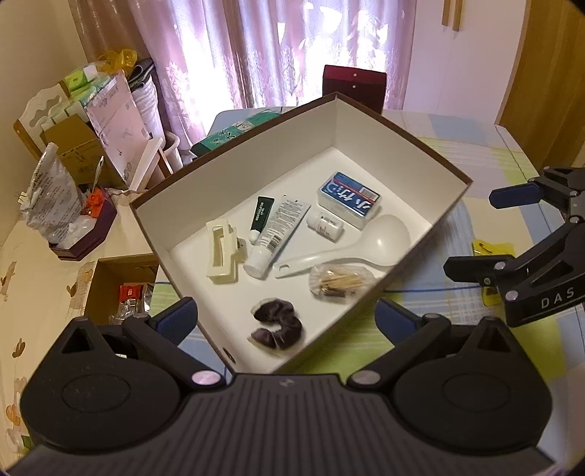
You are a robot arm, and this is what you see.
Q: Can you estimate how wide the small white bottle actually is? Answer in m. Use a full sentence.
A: The span of the small white bottle from edge to edge is 0.030 m.
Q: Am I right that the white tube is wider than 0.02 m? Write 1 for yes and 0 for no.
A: 1
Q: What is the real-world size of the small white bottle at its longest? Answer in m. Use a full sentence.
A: The estimate for the length of the small white bottle is 0.052 m.
